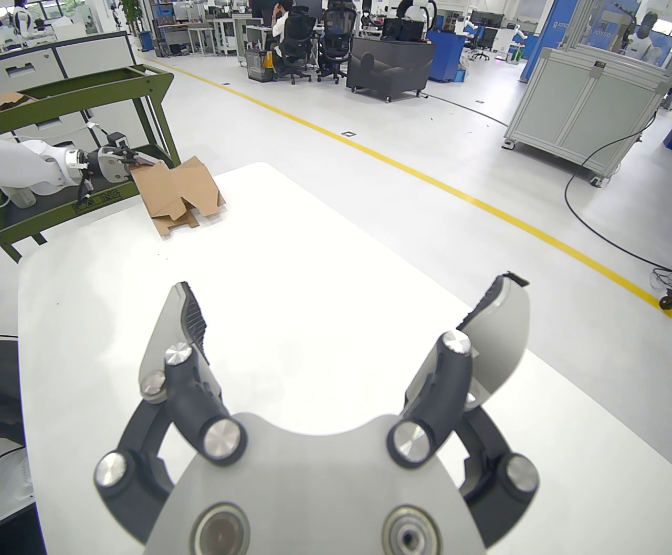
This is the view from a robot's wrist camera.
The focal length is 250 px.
distance camera pixel (385, 93)
A rough figure will do.
311cm

What is the direct line distance between pixel (322, 106) and pixel (384, 23)? A rough figure will do.
134cm

Pixel (50, 347) — depth? A rough figure will do.
36cm

the camera and pixel (327, 109) less than 100cm apart?
No

How far does pixel (384, 23) lie from the point of view of this shot? A rough figure will do.
290cm

Please give distance of pixel (385, 93) from pixel (449, 3). A rough figure will do.
387cm

